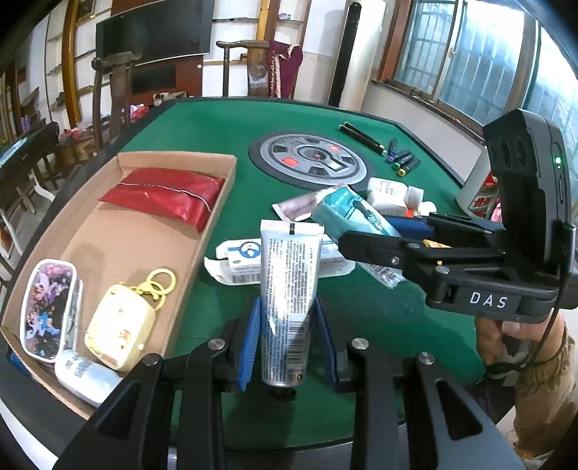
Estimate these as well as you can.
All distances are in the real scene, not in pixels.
Q1. Any idea how far the spot at 119,310 is from the spot at 274,99? A rough figure will do.
A1. The direct distance between the spot at 119,310 and the spot at 274,99 works out to 74 centimetres.

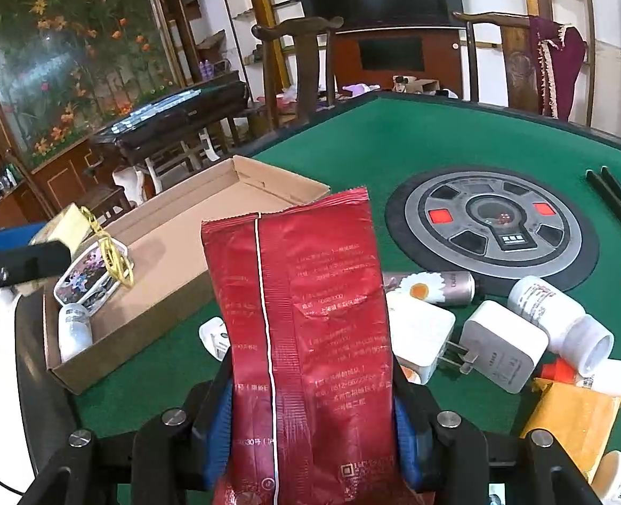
Q2. Any idea how far the spot at 201,39 is from the spot at 108,203? A rough figure will do.
A2. The direct distance between the spot at 201,39 and the spot at 108,203 works out to 251 centimetres.

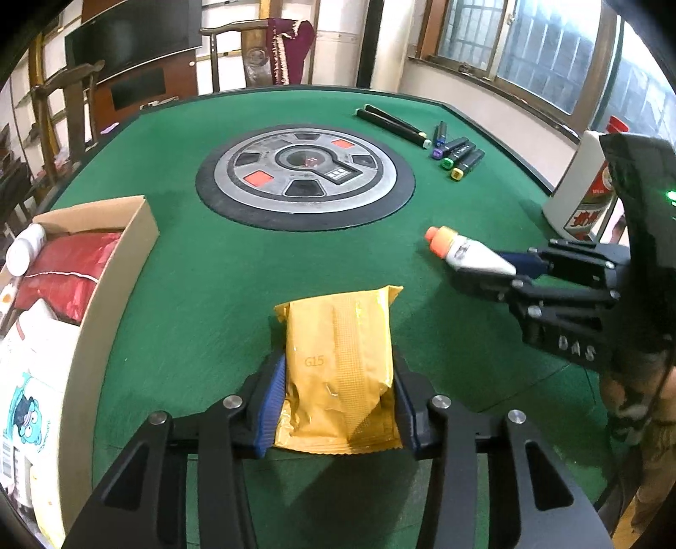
Q3. Any idea how far the spot at 465,395 is from the spot at 355,436? A rough figure will do.
A3. The direct distance between the spot at 465,395 and the spot at 355,436 works out to 7 centimetres.

